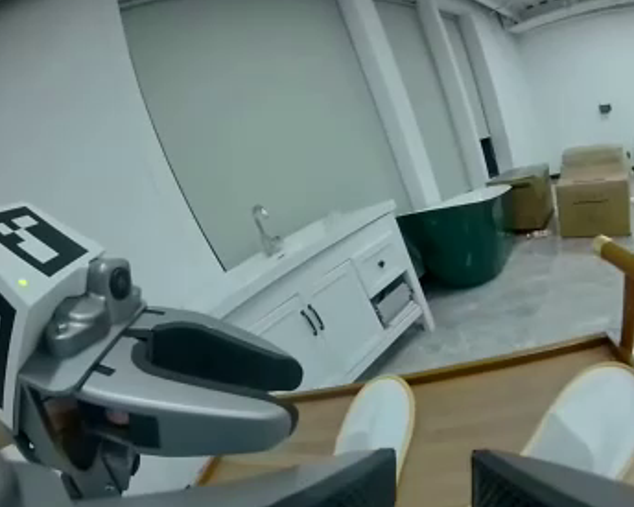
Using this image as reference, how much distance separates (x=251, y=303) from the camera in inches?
40.78

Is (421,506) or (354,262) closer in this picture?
(421,506)

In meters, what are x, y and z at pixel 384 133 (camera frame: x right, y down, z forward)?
(0.483, -0.986, 2.218)

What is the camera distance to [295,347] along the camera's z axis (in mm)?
1104

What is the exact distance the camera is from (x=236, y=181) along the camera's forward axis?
1.639 m

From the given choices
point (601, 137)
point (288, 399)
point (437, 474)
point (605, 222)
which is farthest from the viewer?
point (601, 137)

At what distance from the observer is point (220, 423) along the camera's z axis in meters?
0.111

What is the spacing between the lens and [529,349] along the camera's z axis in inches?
10.75

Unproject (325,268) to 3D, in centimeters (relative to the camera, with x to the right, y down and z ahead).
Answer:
(3.2, 6.0, 118.8)

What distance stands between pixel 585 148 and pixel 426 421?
276.3 cm

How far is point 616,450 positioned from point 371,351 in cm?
122.7

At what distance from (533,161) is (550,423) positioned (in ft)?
14.520

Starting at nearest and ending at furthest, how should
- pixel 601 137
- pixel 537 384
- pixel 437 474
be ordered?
pixel 437 474, pixel 537 384, pixel 601 137

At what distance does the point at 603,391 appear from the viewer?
140 mm

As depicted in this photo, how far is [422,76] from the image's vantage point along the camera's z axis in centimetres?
247.4

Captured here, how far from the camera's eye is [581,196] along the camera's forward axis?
1456 millimetres

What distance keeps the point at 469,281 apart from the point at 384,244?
2.628 ft

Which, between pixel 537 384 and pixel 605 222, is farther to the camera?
pixel 605 222

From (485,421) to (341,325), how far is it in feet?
3.249

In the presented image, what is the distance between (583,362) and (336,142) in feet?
6.521

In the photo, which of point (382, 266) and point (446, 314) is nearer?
point (382, 266)

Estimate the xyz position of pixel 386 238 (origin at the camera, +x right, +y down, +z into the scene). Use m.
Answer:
(0.328, -0.079, 1.352)

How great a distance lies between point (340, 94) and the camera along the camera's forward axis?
79.50 inches
